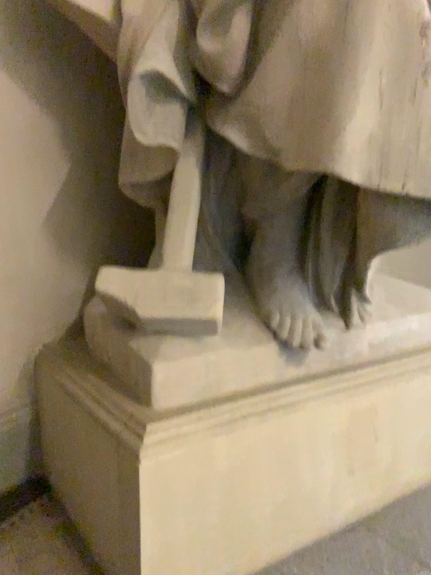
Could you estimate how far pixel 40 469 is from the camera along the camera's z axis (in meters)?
1.89

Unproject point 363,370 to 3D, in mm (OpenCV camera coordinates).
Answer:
(490, 282, 1609)

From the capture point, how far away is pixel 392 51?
3.40ft

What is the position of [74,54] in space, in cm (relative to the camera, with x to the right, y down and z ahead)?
(-57, -93, 194)

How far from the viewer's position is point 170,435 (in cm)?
118

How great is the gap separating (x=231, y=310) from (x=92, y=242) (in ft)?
2.80

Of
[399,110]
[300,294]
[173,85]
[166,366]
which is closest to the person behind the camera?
[399,110]

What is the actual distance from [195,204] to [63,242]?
0.78m

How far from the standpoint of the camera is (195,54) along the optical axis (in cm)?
140

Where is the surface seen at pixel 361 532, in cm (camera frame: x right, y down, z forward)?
(47, 80, 156)

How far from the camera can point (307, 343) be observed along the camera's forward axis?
142cm

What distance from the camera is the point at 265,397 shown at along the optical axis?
53.7 inches

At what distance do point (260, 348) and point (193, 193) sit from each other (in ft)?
1.64

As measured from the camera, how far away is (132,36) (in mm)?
1481

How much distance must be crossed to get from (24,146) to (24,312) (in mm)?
627

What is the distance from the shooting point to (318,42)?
1.10 metres

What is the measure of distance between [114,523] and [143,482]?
0.78 ft

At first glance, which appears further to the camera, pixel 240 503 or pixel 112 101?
pixel 112 101

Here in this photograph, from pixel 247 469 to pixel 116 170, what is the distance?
1.39 metres

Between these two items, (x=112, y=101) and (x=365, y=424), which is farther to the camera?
(x=112, y=101)

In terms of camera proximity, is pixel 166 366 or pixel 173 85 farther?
pixel 173 85

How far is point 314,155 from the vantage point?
1110 mm

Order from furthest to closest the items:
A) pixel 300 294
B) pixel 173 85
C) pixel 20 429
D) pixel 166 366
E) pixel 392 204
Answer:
pixel 20 429
pixel 300 294
pixel 173 85
pixel 166 366
pixel 392 204
